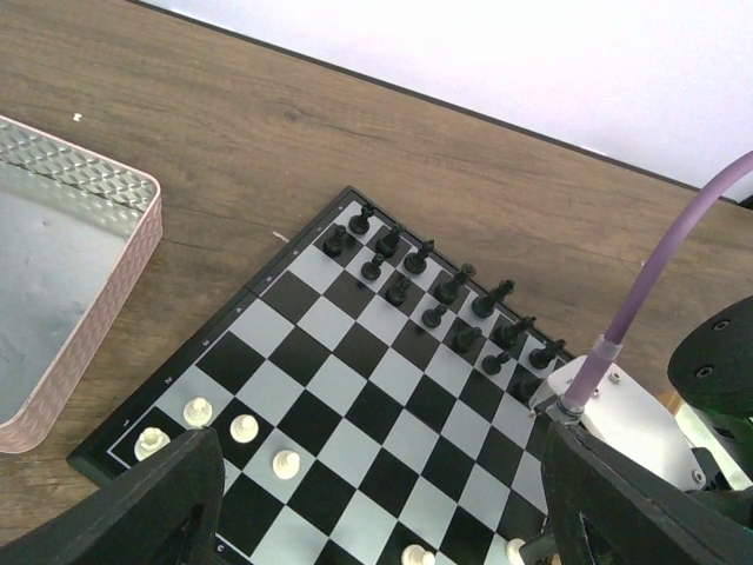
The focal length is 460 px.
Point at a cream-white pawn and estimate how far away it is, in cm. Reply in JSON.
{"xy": [153, 438], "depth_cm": 24.6}
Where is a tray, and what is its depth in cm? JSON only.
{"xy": [79, 212], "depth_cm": 31.6}
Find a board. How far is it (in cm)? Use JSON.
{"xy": [419, 447], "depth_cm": 31.1}
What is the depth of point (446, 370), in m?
0.350
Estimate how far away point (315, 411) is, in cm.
29.7
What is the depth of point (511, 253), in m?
0.466
